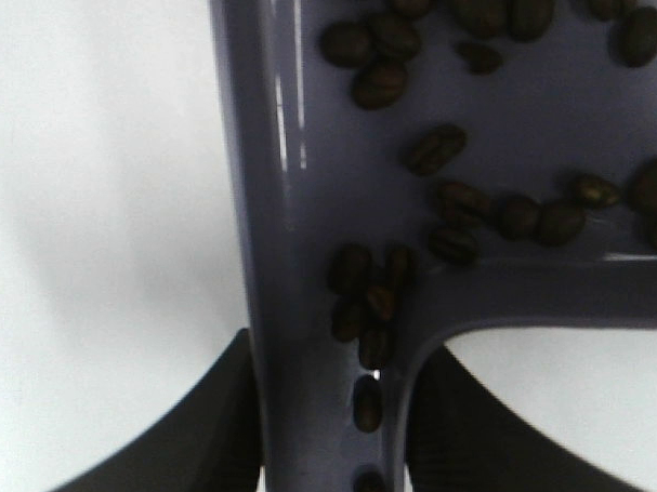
Camera-wise, the surface at 572,263 or the surface at 457,431, which is closer?
the surface at 457,431

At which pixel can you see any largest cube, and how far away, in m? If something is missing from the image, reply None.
None

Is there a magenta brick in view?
nope

Can you tell how far the surface at 146,222 is from the camera?
0.118m

Depth estimate for the beans near 452,197, please. If something is missing from the image, reply None.
0.108m

